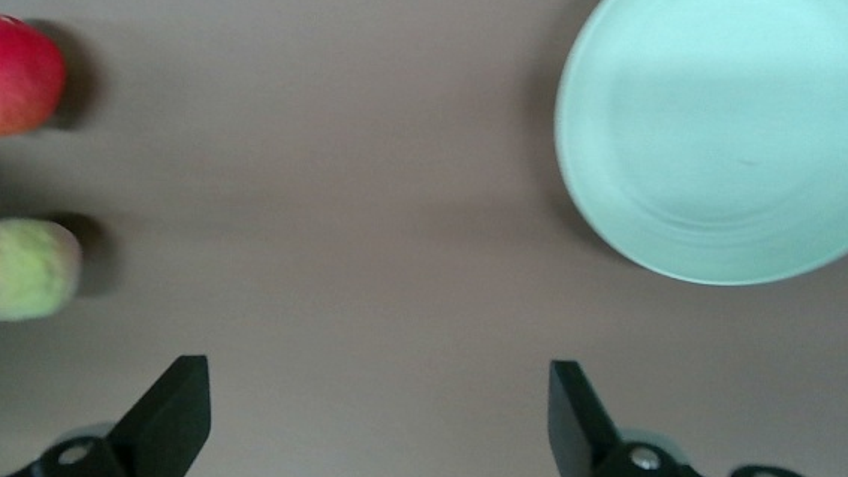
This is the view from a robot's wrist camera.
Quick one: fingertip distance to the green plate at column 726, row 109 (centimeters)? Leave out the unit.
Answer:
30.1
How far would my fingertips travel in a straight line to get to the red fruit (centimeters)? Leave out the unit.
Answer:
32.6
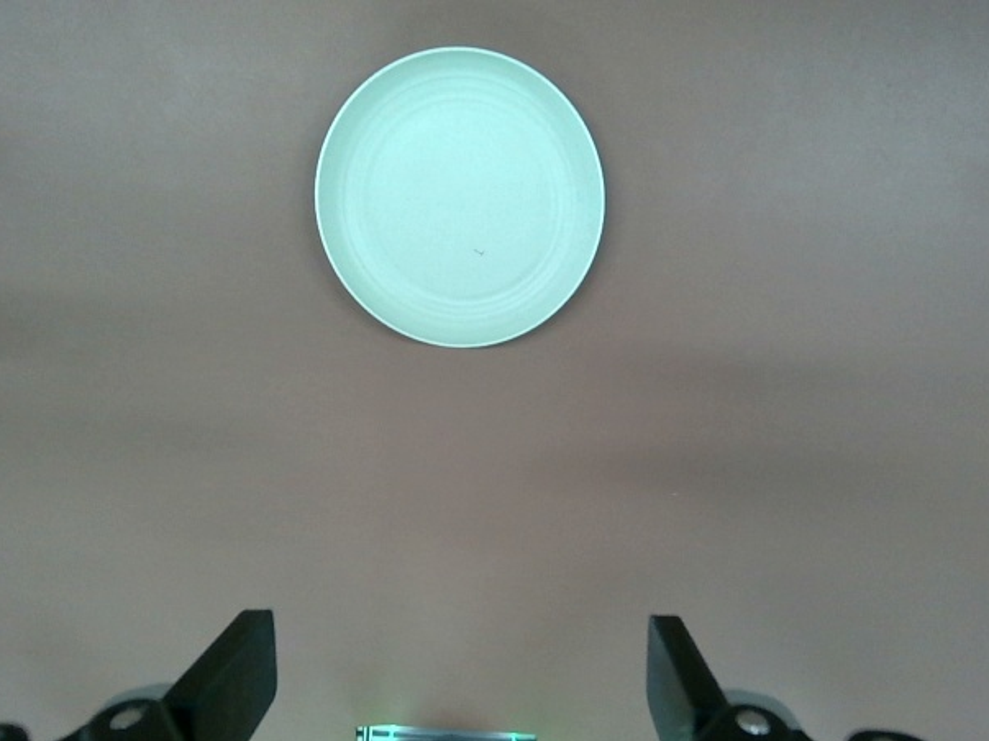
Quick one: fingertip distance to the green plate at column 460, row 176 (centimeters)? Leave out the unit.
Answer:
41.9
